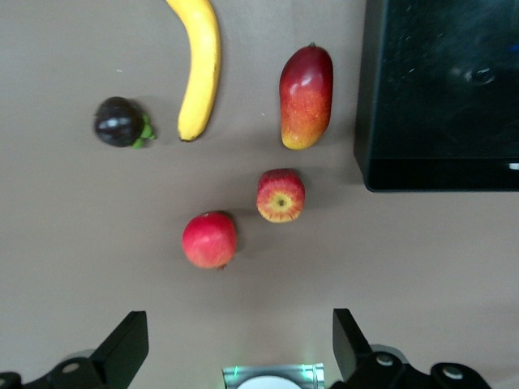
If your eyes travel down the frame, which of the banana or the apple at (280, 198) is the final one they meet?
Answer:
the apple
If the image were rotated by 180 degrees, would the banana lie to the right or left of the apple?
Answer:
right
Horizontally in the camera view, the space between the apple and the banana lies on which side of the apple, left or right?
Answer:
left
